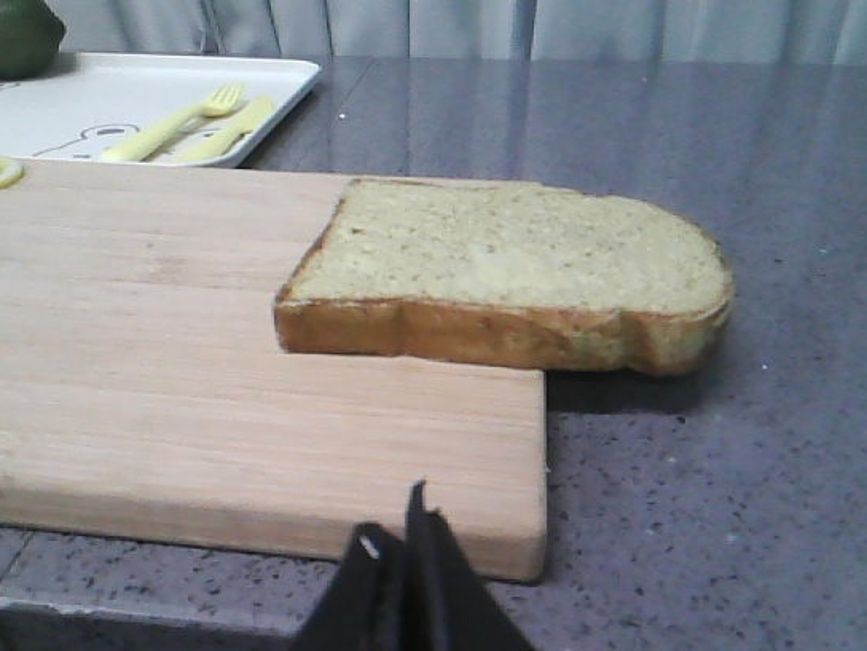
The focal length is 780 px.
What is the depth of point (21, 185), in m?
0.382
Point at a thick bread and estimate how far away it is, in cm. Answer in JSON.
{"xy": [603, 299], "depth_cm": 24.2}
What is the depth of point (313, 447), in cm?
21.0
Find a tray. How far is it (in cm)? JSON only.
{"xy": [67, 112], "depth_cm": 54.2}
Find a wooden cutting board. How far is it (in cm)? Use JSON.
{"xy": [90, 375], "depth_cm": 24.0}
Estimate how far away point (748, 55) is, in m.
0.683
